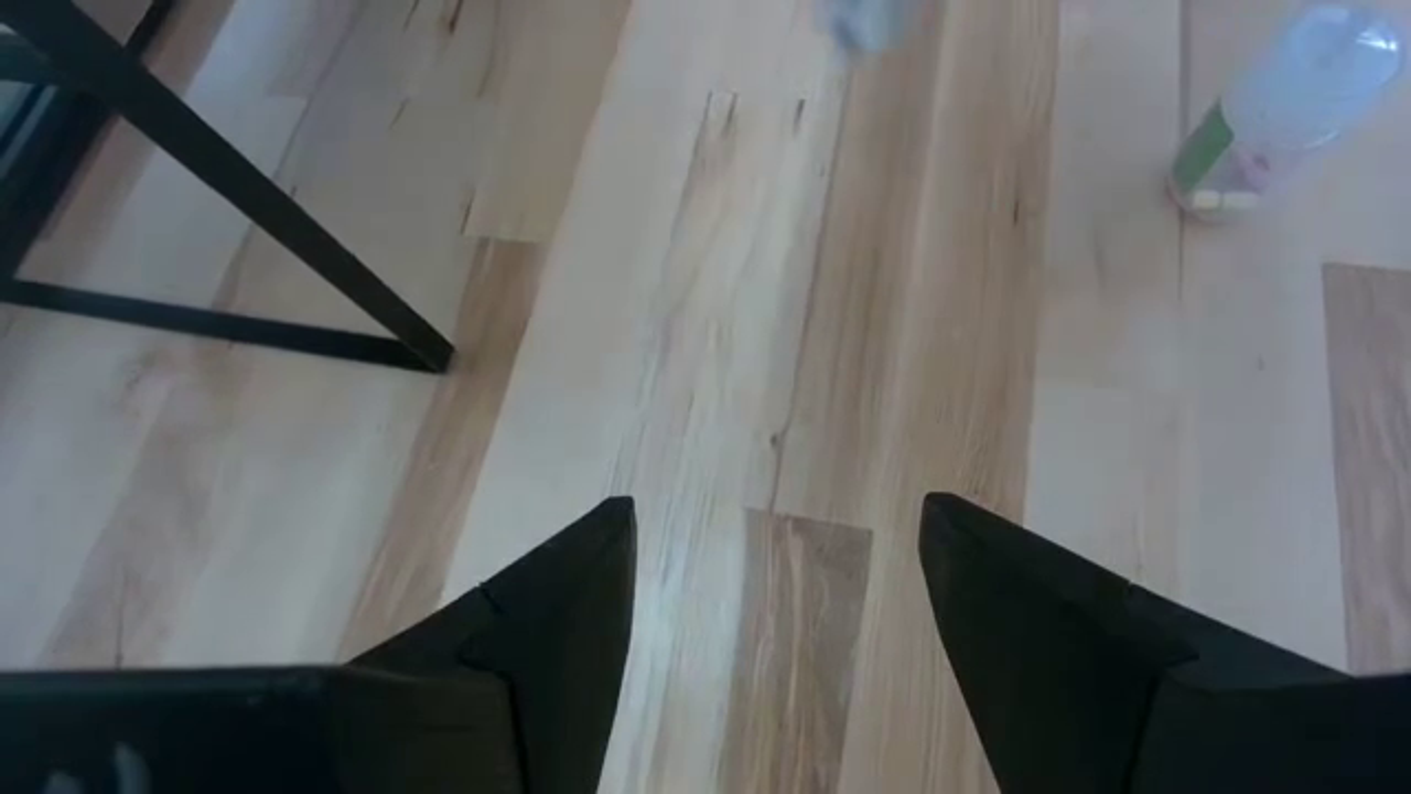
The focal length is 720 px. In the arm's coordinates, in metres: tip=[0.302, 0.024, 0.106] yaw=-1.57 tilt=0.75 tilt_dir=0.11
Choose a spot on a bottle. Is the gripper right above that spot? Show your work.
Bottle: at (1315, 80)
Spot straight below the gripper: (784, 615)
Error right in the image ≈ 0.150 m
Error up in the image ≈ 0.132 m
Image right, in the arm's axes = (cos(yaw), sin(yaw)) = (cos(-1.57), sin(-1.57)) = (0.001, -1.000)
Image up, in the arm's axes = (-sin(yaw), cos(yaw)) = (1.000, 0.001)
Move = error right × image right + error up × image up = 0.150 × (0.001, -1.000) + 0.132 × (1.000, 0.001) = (0.132, -0.150) m
Goal = tip + move = (0.302, 0.024) + (0.132, -0.150) = (0.434, -0.126) m
Distance to move = √(0.132² + (-0.150)²) = 0.200 m
Lined up (within 0.02 m)? 0.200 ≥ 0.02, so no
